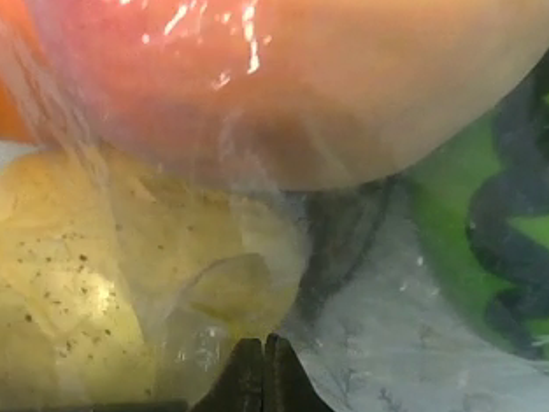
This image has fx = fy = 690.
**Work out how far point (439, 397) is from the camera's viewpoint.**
18.7 centimeters or so.

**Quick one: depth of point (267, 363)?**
Roughly 12.7 centimeters from the viewpoint.

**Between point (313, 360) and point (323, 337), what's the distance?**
Roughly 0.8 centimeters.

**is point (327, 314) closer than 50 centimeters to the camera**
Yes.

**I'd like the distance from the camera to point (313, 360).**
Roughly 19.3 centimeters from the viewpoint.

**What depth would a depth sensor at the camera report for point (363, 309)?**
18.8 centimeters or so.

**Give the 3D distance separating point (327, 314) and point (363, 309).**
Approximately 1.0 centimeters.

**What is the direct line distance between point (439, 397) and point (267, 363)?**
They're about 8.0 centimeters apart.

